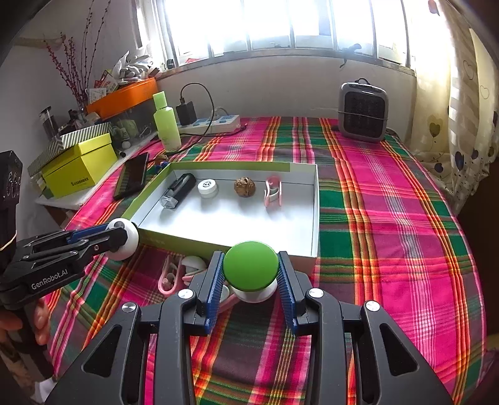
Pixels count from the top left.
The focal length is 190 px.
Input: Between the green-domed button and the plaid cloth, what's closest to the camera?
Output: green-domed button
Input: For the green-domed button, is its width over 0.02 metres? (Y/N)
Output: Y
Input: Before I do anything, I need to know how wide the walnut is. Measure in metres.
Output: 0.028
